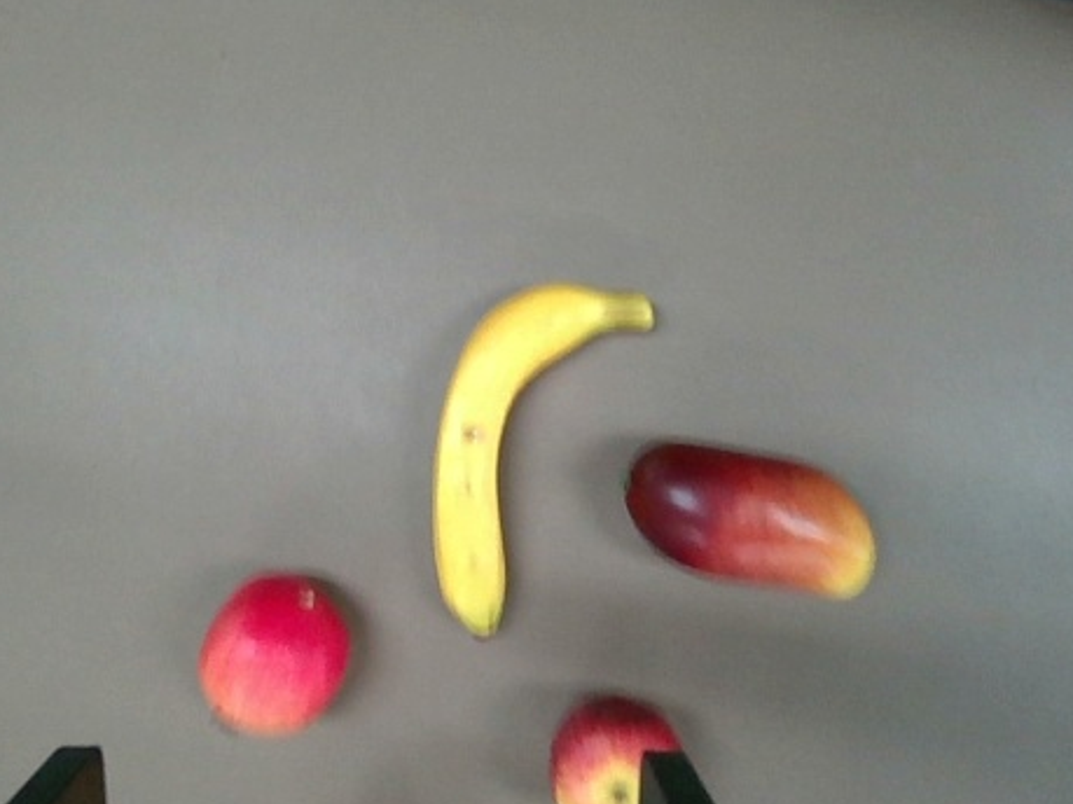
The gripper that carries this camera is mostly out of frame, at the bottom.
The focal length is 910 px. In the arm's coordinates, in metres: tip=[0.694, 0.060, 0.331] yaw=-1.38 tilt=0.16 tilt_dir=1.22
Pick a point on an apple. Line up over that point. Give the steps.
Apple: at (599, 746)
Spot straight below the gripper: (488, 572)
Offset right in the image: about 0.053 m
Offset up in the image: about -0.079 m
Image right, in the arm's axes = (cos(yaw), sin(yaw)) = (cos(-1.38), sin(-1.38)) = (0.190, -0.982)
Image up, in the arm's axes = (-sin(yaw), cos(yaw)) = (0.982, 0.190)
Move = offset right * image right + offset up * image up = 0.053 * (0.190, -0.982) + (-0.079) * (0.982, 0.190) = (-0.068, -0.067) m
Target = tip + move = (0.694, 0.060) + (-0.068, -0.067) = (0.626, -0.007) m
Length of the move = sqrt((-0.068)^2 + (-0.067)^2) = 0.095 m
Lined up before moving (within 0.02 m)? 0.095 >= 0.02, so no
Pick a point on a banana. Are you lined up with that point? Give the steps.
Banana: at (548, 321)
Spot straight below the gripper: (488, 572)
Offset right in the image: about 0.032 m
Offset up in the image: about 0.125 m
Image right, in the arm's axes = (cos(yaw), sin(yaw)) = (cos(-1.38), sin(-1.38)) = (0.190, -0.982)
Image up, in the arm's axes = (-sin(yaw), cos(yaw)) = (0.982, 0.190)
Move = offset right * image right + offset up * image up = 0.032 * (0.190, -0.982) + 0.125 * (0.982, 0.190) = (0.129, -0.008) m
Target = tip + move = (0.694, 0.060) + (0.129, -0.008) = (0.823, 0.052) m
Length of the move = sqrt(0.129^2 + (-0.008)^2) = 0.129 m
Lined up (within 0.02 m)? 0.129 >= 0.02, so no
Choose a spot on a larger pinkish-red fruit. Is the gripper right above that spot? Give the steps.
Larger pinkish-red fruit: at (272, 664)
Spot straight below the gripper: (488, 572)
Offset right in the image: about -0.104 m
Offset up in the image: about -0.042 m
Image right, in the arm's axes = (cos(yaw), sin(yaw)) = (cos(-1.38), sin(-1.38)) = (0.190, -0.982)
Image up, in the arm's axes = (-sin(yaw), cos(yaw)) = (0.982, 0.190)
Move = offset right * image right + offset up * image up = -0.104 * (0.190, -0.982) + (-0.042) * (0.982, 0.190) = (-0.061, 0.094) m
Target = tip + move = (0.694, 0.060) + (-0.061, 0.094) = (0.633, 0.154) m
Length of the move = sqrt((-0.061)^2 + 0.094^2) = 0.112 m
Lined up (within 0.02 m)? 0.112 >= 0.02, so no
